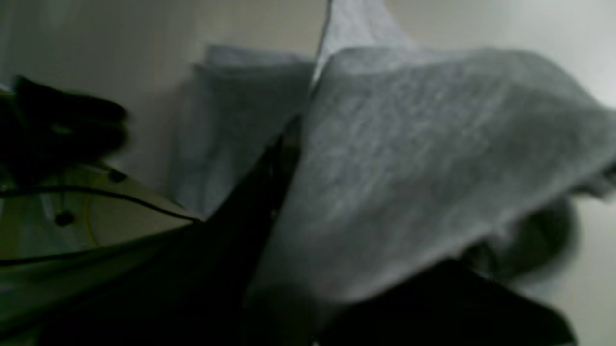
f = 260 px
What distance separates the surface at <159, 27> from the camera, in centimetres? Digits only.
26.0

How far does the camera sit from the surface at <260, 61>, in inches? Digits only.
9.4

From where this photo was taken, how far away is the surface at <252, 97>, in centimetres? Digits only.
22.3

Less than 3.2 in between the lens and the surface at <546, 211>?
no

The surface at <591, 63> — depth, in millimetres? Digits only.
187

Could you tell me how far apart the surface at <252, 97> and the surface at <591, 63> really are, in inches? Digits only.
10.1

